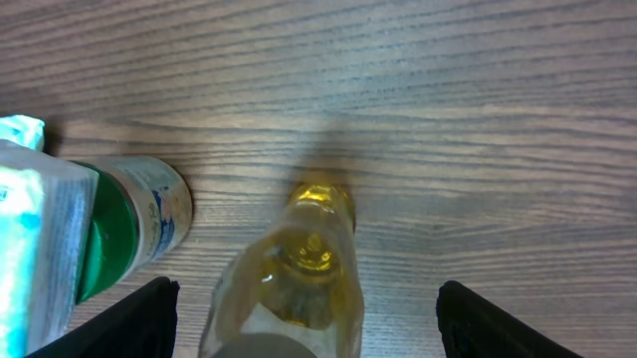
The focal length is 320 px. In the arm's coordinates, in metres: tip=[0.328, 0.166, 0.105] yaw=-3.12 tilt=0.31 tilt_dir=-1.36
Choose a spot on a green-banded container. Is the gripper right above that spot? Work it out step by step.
Green-banded container: at (131, 231)
Where the gripper would land: (327, 211)
Gap right in the image ≈ -0.089 m
Gap up in the image ≈ 0.003 m
Image right, in the arm's axes = (cos(yaw), sin(yaw)) = (cos(-3.12), sin(-3.12)) = (-1.000, -0.022)
Image up, in the arm's axes = (-sin(yaw), cos(yaw)) = (0.022, -1.000)
Move = gap right × image right + gap up × image up = -0.089 × (-1.000, -0.022) + 0.003 × (0.022, -1.000) = (0.089, -0.001) m
Target = tip + move = (0.328, 0.166) + (0.089, -0.001) = (0.417, 0.165) m
Length of the move = √(0.089² + (-0.001)²) = 0.089 m
Lined up (within 0.02 m)? 0.089 ≥ 0.02, so no
